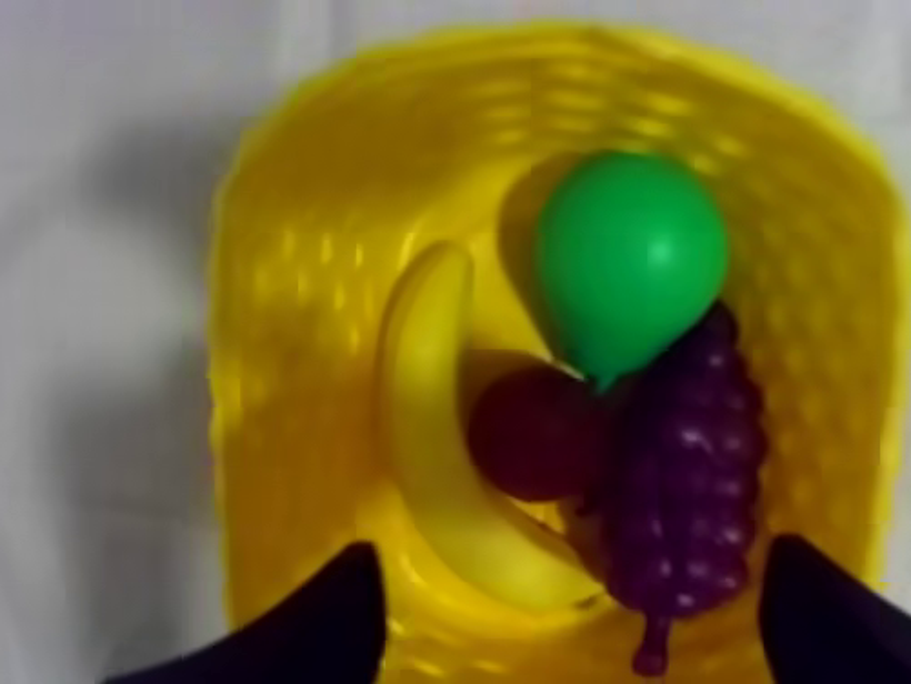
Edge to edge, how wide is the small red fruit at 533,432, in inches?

About 2.0 in across.

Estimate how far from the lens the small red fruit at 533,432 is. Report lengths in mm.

242 mm from the camera.

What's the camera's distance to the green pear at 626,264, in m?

The green pear at 626,264 sits about 0.218 m away.

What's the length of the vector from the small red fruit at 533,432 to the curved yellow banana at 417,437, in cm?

Around 4.4 cm.

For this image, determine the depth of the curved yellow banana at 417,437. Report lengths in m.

Close to 0.251 m.

